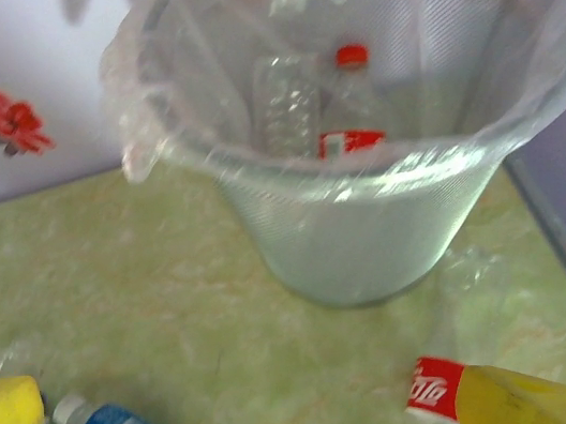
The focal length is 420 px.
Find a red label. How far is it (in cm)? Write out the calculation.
Position in the image: (437, 375)
Opposite edges: (432, 412), (443, 360)
Size in the image = √((443 − 432)² + (412 − 360)²) = 53 px
Real size ≈ 4.3 cm
Depth = focal length × real size ÷ size in the image = 420 × 4.3 ÷ 53 = 34.1 cm
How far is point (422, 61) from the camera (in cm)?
38.0
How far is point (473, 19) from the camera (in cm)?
31.8
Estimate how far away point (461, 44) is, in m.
0.337
